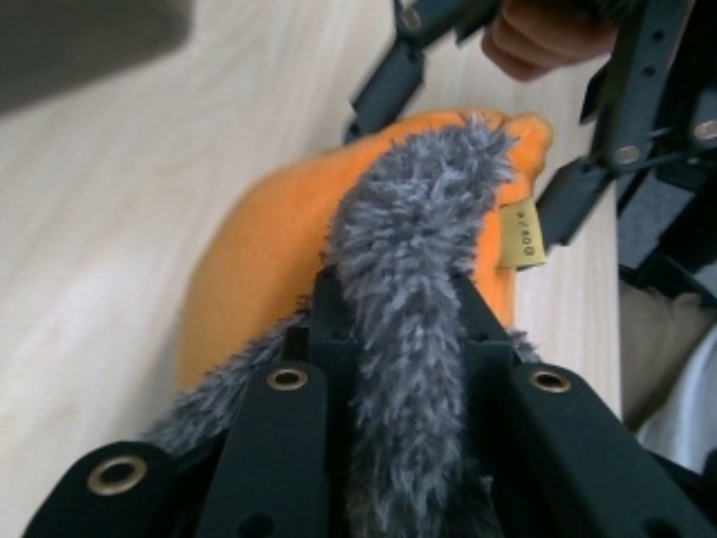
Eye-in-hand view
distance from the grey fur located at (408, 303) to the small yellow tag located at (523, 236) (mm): 63
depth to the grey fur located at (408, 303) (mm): 78
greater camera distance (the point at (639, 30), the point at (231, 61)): point at (231, 61)
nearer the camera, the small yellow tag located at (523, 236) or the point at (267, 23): small yellow tag located at (523, 236)
